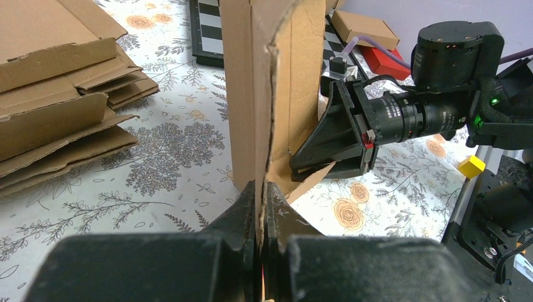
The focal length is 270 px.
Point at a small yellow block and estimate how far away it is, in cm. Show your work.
Position in the image: (471, 167)
Endpoints: (464, 175), (478, 158)
Apparent size = √((478 - 464)² + (175 - 158)²) = 22 px
Physical size ≈ 3.5 cm
Depth = focal length × physical size / apparent size = 270 × 3.5 / 22 = 43.0 cm
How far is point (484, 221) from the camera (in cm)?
37.0
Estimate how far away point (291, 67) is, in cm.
24.5
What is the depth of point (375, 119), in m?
0.285
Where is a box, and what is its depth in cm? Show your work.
Position in the image: (352, 24)
Endpoints: (332, 23), (398, 38)
Apparent size = √((398 - 332)² + (38 - 23)²) = 68 px
Physical size ≈ 14.7 cm
Depth = focal length × physical size / apparent size = 270 × 14.7 / 68 = 58.4 cm
